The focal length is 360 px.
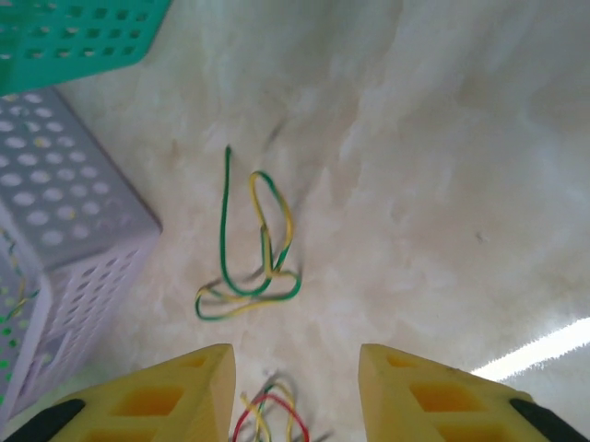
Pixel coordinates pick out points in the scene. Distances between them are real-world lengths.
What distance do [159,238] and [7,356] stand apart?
0.23 meters

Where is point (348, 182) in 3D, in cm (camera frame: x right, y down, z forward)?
(2.5, -2.0, 17.2)

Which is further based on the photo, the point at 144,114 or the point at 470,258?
the point at 144,114

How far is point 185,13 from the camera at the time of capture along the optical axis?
0.20 metres

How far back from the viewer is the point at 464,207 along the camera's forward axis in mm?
148

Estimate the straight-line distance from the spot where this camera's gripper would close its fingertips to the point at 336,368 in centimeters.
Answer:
12.1

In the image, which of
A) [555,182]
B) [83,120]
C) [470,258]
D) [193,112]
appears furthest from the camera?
[83,120]

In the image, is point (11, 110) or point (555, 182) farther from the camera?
point (11, 110)

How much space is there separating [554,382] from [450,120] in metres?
0.12

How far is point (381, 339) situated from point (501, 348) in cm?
5.4

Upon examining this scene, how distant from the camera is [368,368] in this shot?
0.267 feet

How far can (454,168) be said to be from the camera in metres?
0.15

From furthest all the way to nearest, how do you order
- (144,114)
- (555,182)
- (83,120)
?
(83,120) → (144,114) → (555,182)

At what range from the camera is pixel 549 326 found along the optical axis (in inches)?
5.62

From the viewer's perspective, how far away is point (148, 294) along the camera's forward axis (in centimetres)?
27.9

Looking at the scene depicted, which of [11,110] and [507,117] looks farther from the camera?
[11,110]

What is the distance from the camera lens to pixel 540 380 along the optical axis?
0.490 ft

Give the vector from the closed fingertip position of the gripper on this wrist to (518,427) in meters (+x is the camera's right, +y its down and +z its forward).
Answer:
(0.034, -0.004, -0.037)

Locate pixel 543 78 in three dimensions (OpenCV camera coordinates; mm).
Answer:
(86, -51, 125)

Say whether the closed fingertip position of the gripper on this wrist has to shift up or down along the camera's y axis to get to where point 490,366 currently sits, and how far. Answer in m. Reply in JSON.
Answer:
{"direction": "down", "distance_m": 0.027}

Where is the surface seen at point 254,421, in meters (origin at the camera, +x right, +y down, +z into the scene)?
(-0.028, 0.138, 0.252)

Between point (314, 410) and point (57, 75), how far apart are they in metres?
0.23

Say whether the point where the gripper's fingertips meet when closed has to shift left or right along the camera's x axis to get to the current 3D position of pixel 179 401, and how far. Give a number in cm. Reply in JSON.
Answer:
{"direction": "left", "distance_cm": 2.1}

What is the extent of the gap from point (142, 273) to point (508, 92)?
0.26 m

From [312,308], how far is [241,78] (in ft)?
0.42

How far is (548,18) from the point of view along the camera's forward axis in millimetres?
120

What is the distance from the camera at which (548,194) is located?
13.2 centimetres
